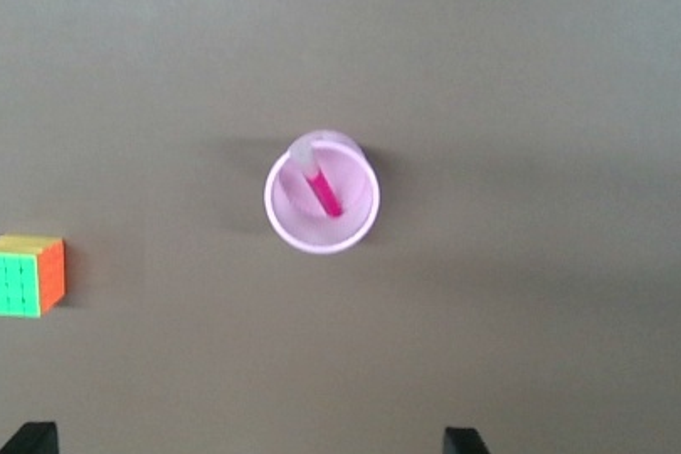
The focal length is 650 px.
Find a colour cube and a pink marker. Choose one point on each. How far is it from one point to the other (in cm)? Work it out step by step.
Colour cube: at (15, 268), depth ≈ 59.1 cm
Pink marker: at (300, 150), depth ≈ 49.6 cm
Offset in the image plane ≈ 27.5 cm
Depth offset = 59.1 − 49.6 = 9.5 cm
Total distance = √(offset in the image plane² + depth offset²) = √(27.5² + 9.5²) = 29.1 cm
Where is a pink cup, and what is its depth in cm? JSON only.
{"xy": [300, 221], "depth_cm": 57.7}
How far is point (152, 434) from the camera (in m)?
0.691
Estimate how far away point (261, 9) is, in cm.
57.6
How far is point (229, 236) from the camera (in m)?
0.629
